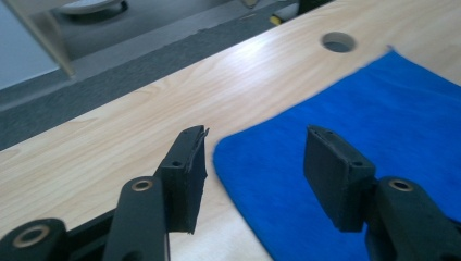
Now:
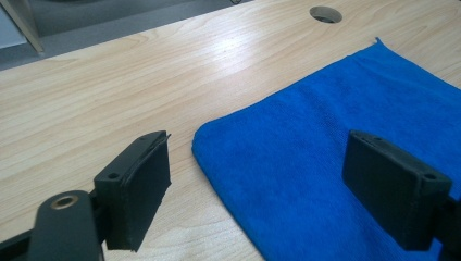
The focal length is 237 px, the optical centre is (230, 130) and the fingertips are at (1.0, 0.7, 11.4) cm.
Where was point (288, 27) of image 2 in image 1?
[298, 63]
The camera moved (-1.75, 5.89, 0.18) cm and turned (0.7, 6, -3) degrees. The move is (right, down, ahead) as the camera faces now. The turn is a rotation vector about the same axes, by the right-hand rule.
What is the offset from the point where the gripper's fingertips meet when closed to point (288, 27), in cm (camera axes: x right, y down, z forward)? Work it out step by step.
Match in image 1: (298, 63)
Lens distortion: small
Corrected for the turn = (298, 63) rotated by (-0.7, -6, 3) degrees = (275, 71)
Disparity in y = 71 - 27 = 44 px
Pixels from centre = 71 - 130 = -59 px
Depth = (focal length × move down - pixels from centre × move ahead) / disparity = (237 × 5.89 - (-59) × 0.18) / 44 = (1395.93 - (-10.62)) / 44 = 1406.55 / 44 = 32.0 cm
Right of the camera = (x - centre x) × depth / focal length = (288 - 230) × 32.0 / 237 = 7.8 cm
Down from the camera = (y - centre y) × depth / focal length = (27 - 130) × 32.0 / 237 = -13.9 cm
Offset = (right, down, depth) - fingertips = (7.8, -13.9, 32.0) - (1.0, 0.7, 11.4) = (6.8, -14.6, 20.6) cm
Is that point where the fingertips would close? no
